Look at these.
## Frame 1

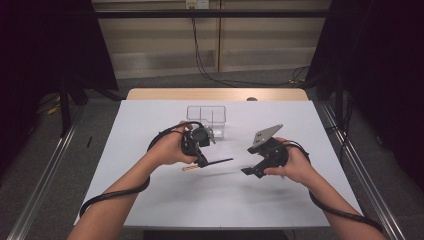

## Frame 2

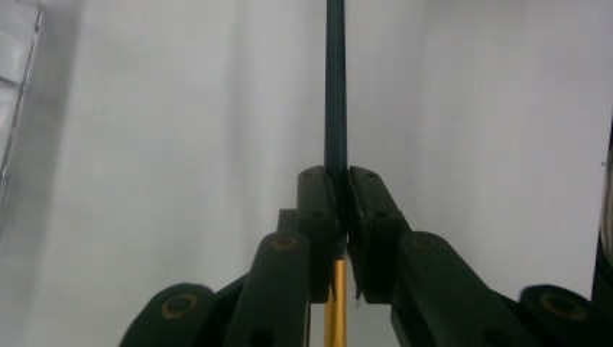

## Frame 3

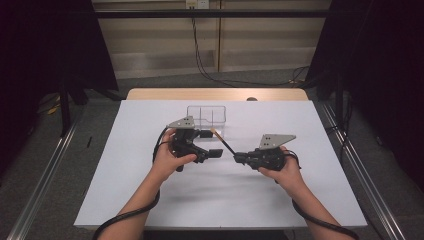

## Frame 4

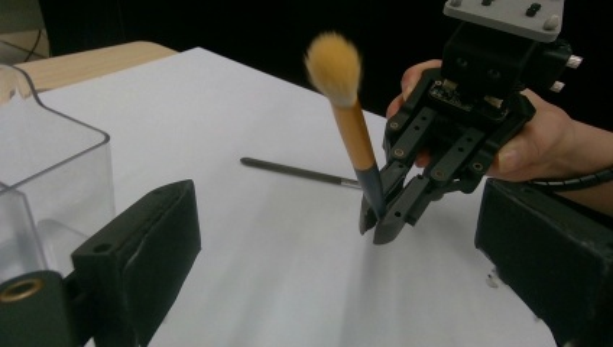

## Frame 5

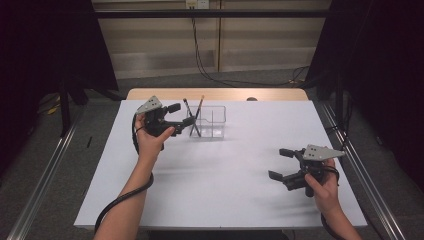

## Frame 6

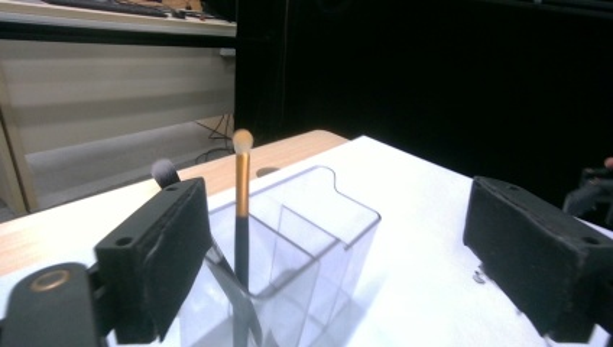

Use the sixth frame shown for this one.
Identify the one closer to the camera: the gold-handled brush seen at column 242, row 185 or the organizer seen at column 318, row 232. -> the gold-handled brush
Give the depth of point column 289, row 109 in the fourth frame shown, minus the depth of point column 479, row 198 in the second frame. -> 261 mm
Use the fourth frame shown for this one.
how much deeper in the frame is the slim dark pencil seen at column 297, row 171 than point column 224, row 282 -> 113 mm
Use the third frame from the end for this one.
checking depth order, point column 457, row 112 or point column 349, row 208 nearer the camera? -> point column 457, row 112
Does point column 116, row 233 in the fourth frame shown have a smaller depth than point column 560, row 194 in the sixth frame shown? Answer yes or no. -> yes
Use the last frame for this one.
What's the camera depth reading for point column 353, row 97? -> 1305 mm
